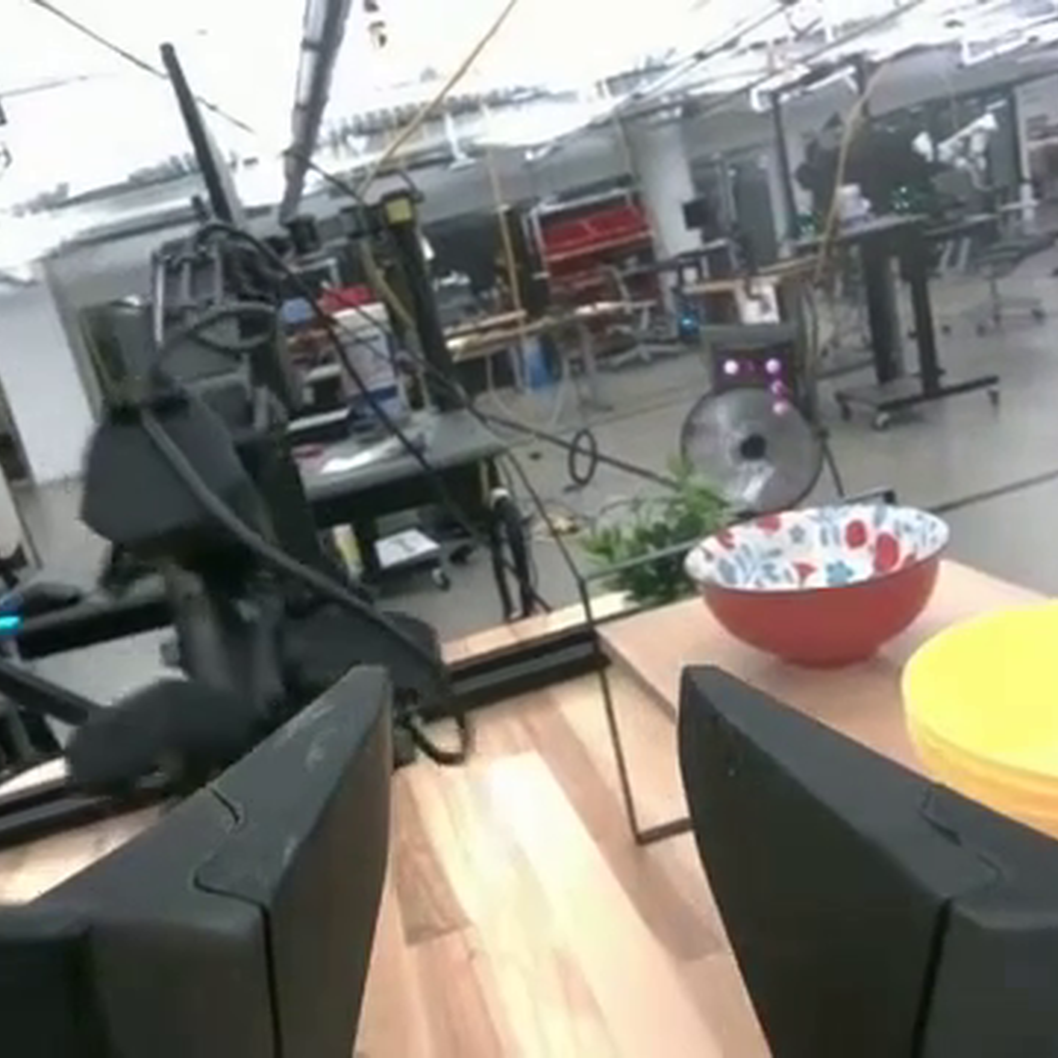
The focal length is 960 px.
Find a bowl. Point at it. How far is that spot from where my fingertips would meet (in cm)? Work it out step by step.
Where the fingertips would meet: at (536, 697), depth ~ 10.9 cm
Bowl: at (824, 603), depth ~ 40.5 cm
Forward = object depth - fingertip depth = 40.5 - 10.9 = 29.6 cm
Right of the fingertips ~ 15.1 cm
Down from the fingertips ~ 1.1 cm
Total distance = sqrt(forward**2 + right**2 + down**2) = sqrt(29.6**2 + 15.1**2 + 1.1**2) = 33.2 cm
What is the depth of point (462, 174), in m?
4.832
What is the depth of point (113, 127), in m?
4.535
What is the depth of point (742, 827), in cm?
8.7
